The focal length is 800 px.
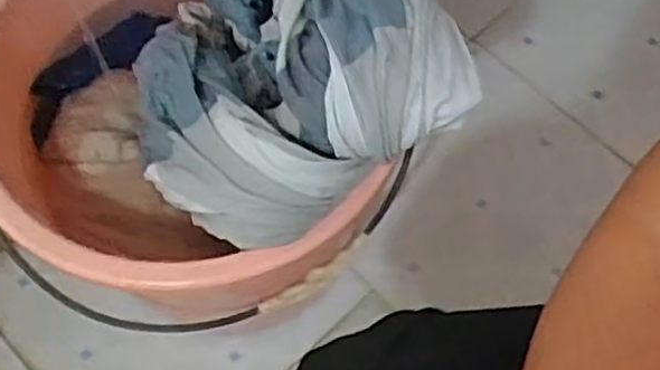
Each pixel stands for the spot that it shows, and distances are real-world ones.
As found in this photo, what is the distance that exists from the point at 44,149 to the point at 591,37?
0.636 metres

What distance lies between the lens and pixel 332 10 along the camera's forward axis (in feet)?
1.514

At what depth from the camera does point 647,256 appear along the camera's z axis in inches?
11.25

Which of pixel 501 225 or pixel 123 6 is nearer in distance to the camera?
pixel 123 6

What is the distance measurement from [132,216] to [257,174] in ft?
0.565

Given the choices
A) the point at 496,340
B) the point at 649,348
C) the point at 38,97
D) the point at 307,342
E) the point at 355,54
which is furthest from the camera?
the point at 307,342

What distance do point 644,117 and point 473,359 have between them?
61.2 centimetres

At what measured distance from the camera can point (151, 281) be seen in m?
0.504

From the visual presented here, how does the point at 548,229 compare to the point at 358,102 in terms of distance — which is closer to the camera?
the point at 358,102

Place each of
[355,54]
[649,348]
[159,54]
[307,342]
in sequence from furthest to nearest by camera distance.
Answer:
[307,342] → [159,54] → [355,54] → [649,348]

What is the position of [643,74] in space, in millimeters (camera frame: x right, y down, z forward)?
(361, -128, 916)

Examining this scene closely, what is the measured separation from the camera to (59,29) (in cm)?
62.4

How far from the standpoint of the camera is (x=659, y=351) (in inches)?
10.93

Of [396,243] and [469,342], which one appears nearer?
[469,342]

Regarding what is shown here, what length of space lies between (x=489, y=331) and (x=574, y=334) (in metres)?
0.088

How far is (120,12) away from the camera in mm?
663

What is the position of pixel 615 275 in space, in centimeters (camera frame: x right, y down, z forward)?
(10.4, 3.3, 29.2)

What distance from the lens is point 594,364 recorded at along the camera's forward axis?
0.283 meters

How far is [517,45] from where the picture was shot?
3.028 ft

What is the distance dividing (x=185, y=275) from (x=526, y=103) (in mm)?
506

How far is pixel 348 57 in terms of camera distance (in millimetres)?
447

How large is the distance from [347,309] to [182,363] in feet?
0.564

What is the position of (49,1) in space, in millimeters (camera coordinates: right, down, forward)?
(-210, -138, 603)
